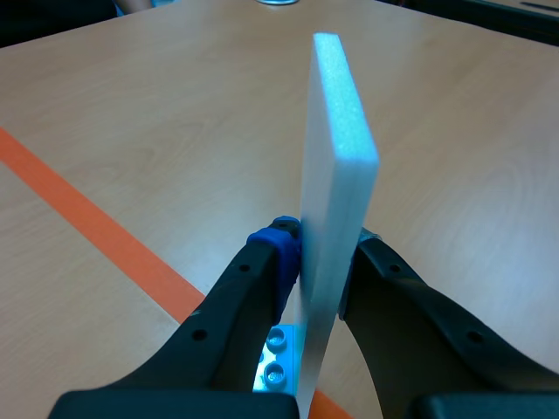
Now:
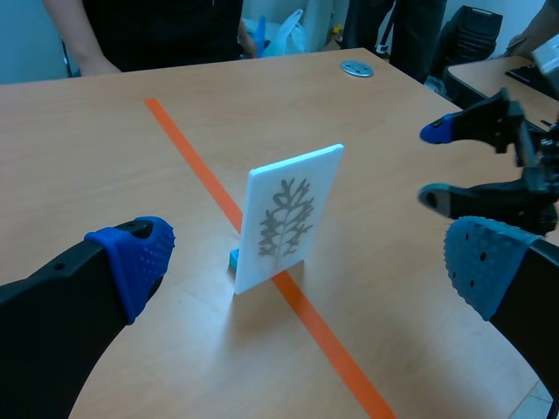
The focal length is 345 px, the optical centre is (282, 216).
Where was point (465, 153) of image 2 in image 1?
[457, 62]
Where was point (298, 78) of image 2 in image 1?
[200, 23]
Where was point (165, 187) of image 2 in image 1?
out of view
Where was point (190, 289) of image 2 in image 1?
out of view
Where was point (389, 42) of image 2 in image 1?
out of view
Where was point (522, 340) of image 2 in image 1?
on the gripper
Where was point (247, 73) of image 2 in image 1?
[122, 32]
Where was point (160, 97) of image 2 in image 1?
out of view
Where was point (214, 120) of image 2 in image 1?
[78, 107]
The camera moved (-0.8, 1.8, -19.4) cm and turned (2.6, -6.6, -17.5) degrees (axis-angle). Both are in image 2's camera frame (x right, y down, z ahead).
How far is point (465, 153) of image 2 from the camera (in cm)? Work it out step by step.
In image 1: (457, 62)
Lens distortion: small
Without the rotation = (457, 62) rotated by (-2.6, 6.6, 17.5) degrees = (546, 138)
Shift in x = 546 − 465 = 81 px
Pixels from centre = 546 − 282 = 264 px
Depth = (focal length × move right − pixels from centre × move ahead) ÷ shift = (345 × (-0.8) − 264 × (-19.4)) ÷ 81 = (-276 − (-5121.6)) ÷ 81 = 4845.6 ÷ 81 = 59.8 cm
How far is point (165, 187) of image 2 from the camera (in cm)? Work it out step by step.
In image 1: out of view, so can't triangulate
Depth ≈ 41.3 cm
